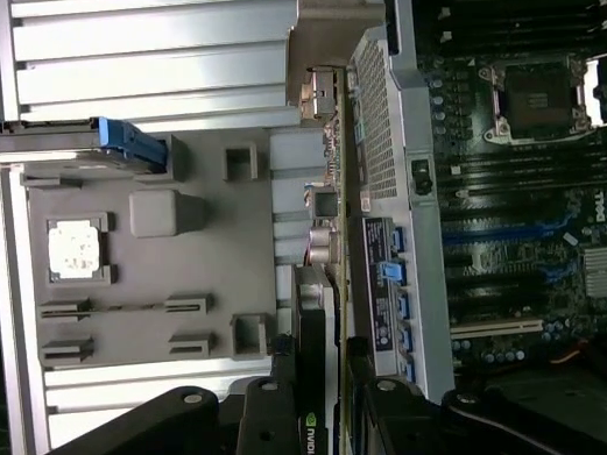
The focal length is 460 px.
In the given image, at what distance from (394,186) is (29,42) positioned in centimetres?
36.4

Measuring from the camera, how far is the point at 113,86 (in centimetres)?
41.4

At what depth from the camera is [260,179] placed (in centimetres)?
41.6

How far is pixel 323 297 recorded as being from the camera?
14.2 cm

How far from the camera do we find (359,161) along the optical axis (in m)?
0.402

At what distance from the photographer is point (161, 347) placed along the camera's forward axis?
41.5 centimetres

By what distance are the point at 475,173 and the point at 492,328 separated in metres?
0.137

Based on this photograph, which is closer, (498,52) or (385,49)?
(385,49)

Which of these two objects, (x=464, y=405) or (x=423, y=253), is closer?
(x=464, y=405)

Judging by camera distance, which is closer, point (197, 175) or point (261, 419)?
point (261, 419)

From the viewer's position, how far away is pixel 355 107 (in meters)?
0.389

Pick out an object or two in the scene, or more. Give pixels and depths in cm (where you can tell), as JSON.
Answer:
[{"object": "open computer case", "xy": [382, 126], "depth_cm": 29.9}, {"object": "hard drive", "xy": [62, 146], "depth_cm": 26.2}, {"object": "gpu", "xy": [324, 243]}, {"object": "square chip", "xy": [76, 248], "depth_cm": 39.5}, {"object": "ribbed metal table", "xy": [155, 33], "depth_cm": 41.2}, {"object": "green motherboard", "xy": [528, 232], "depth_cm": 40.9}]

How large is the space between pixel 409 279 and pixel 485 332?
174mm

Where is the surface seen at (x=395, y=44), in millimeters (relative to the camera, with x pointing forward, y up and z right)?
(269, 108, 54)

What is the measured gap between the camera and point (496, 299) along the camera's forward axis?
0.413 metres

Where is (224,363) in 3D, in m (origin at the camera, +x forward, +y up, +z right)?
(0.427, -0.126, -0.074)

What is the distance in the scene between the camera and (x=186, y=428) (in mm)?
94

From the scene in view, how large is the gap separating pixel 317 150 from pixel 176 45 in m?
0.162
